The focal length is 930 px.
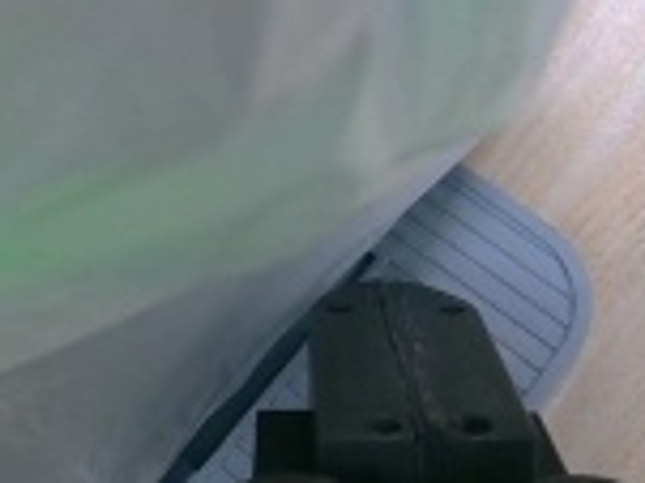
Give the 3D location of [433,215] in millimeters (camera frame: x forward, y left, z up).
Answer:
(114, -13, 3)

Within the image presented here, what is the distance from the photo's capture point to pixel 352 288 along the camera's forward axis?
111 mm

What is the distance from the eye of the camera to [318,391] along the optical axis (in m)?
0.09

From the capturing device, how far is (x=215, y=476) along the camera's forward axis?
10.9 centimetres

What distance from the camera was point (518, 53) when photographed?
12.6 cm

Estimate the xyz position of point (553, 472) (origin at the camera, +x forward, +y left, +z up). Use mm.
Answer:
(82, -21, -21)

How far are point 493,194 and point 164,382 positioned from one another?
4.7cm

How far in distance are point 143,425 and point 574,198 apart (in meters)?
0.07

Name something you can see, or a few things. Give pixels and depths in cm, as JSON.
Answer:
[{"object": "ribbed grey pedal", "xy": [476, 267], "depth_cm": 11.4}]

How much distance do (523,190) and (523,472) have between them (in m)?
0.06

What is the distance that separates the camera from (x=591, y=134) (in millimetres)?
133

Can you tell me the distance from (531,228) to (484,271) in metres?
0.01

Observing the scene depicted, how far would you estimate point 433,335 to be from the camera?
0.311 feet

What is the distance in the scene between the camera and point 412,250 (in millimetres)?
117

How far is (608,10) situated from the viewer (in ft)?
0.44
